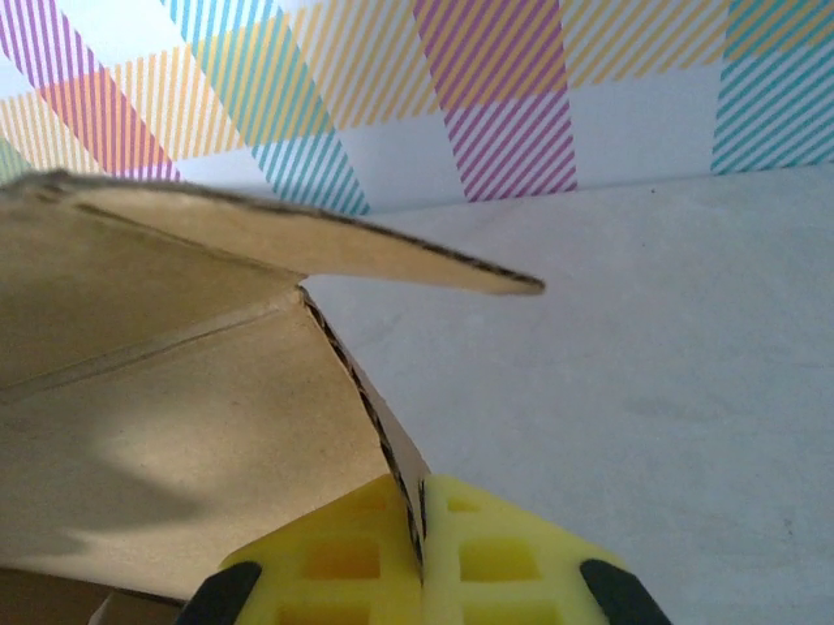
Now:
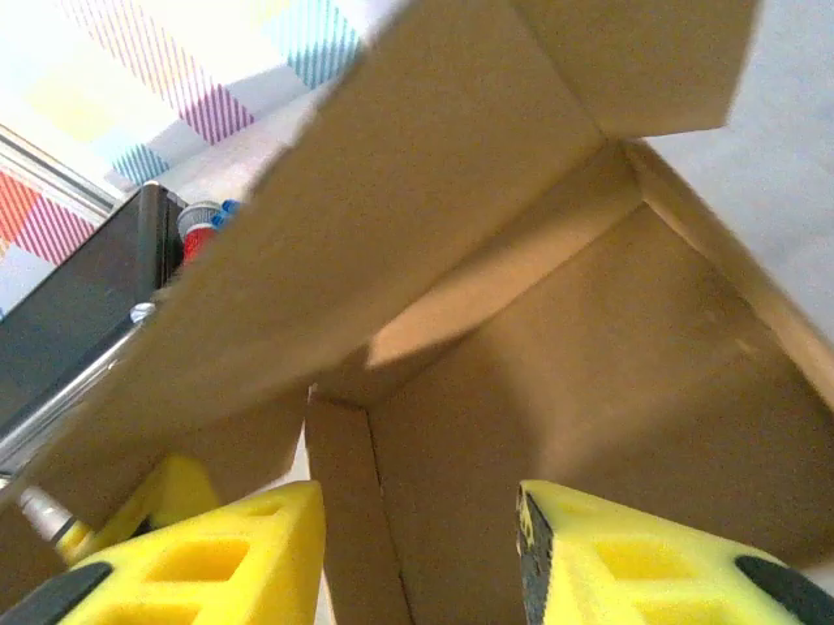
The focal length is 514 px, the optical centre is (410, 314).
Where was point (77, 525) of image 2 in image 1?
out of view
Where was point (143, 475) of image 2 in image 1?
out of view
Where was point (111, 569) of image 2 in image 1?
on the gripper
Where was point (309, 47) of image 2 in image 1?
[302, 182]
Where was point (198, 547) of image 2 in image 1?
on the gripper
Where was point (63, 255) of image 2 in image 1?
out of view
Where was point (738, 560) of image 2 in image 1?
on the gripper
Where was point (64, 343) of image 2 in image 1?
out of view
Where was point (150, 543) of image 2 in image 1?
on the gripper
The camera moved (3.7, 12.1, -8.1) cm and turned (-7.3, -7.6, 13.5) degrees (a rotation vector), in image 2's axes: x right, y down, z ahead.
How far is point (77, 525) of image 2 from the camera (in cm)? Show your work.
Match in image 1: out of view, so can't triangulate
Estimated depth: about 17.3 cm
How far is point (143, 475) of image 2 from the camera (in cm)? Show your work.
Match in image 1: out of view, so can't triangulate
Estimated depth: about 18.4 cm
